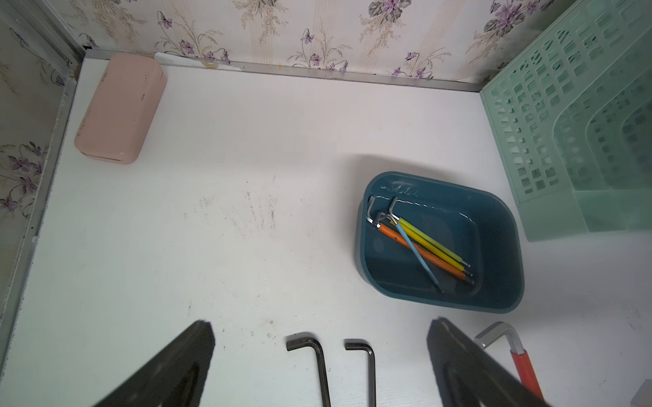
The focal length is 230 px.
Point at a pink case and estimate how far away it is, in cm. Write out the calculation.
Position in the image: (109, 139)
Endpoints: (101, 159), (142, 56)
Apparent span = √((142 − 101)² + (159 − 56)²) = 111 px
Actual span ≈ 16.5 cm
Distance from the camera = focal length × actual span ÷ apparent span = 230 × 16.5 ÷ 111 = 34.2 cm
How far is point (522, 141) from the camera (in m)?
0.433
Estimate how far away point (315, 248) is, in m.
0.352
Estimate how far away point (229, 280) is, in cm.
31.9
